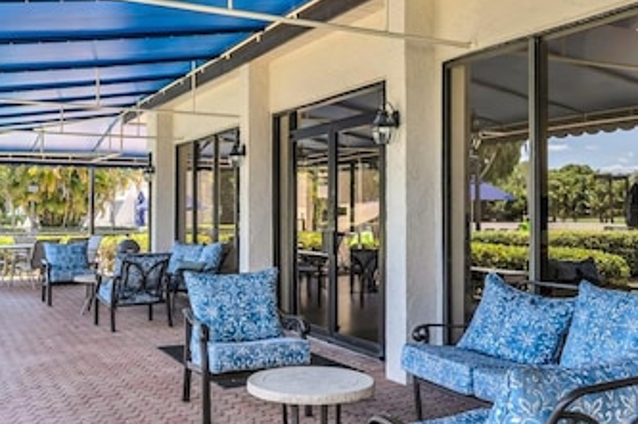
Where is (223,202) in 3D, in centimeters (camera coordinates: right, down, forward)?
(-156, -15, 1066)

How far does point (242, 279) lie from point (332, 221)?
2749mm

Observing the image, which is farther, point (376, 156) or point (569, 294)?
point (376, 156)

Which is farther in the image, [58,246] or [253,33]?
[58,246]

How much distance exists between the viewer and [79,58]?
709 cm

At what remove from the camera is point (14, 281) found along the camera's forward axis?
13534 millimetres

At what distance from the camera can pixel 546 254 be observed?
5.20 meters

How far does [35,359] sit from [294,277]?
3.42 m

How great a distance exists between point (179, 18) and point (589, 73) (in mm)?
3552

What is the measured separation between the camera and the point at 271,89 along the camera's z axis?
8886 millimetres

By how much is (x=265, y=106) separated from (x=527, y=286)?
4.80 metres

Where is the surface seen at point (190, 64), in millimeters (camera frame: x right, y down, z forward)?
(-1746, -1997, 8908)

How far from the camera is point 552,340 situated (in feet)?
14.1

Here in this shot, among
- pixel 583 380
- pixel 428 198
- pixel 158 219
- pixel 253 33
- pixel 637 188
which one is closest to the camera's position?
pixel 583 380

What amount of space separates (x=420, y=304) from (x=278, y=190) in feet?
11.4

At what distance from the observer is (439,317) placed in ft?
19.6

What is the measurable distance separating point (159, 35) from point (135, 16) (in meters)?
0.63

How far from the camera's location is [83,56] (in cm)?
702

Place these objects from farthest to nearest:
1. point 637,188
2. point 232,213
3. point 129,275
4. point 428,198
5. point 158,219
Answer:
point 158,219, point 232,213, point 129,275, point 428,198, point 637,188

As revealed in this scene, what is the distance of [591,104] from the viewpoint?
4920mm

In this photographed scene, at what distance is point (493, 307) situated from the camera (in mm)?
4758

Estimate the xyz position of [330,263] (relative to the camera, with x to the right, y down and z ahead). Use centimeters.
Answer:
(13, 60, 759)

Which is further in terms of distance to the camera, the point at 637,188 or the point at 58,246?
the point at 58,246
